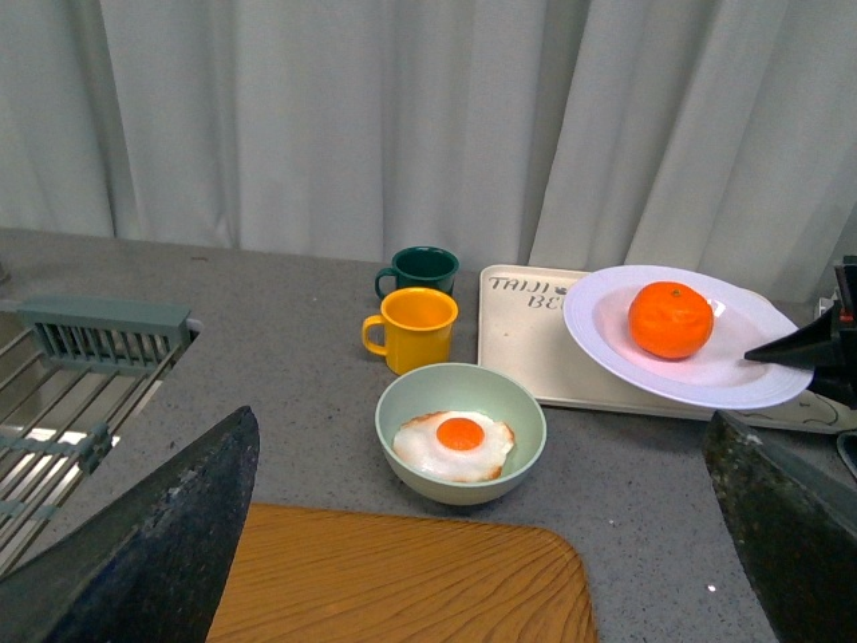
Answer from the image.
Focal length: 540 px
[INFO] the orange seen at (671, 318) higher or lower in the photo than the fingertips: Higher
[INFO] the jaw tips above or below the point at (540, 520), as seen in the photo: Above
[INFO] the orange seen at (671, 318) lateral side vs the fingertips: Right
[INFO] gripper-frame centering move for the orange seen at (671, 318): Right: 214 millimeters and down: 168 millimeters
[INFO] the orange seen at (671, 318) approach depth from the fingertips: 349 millimeters
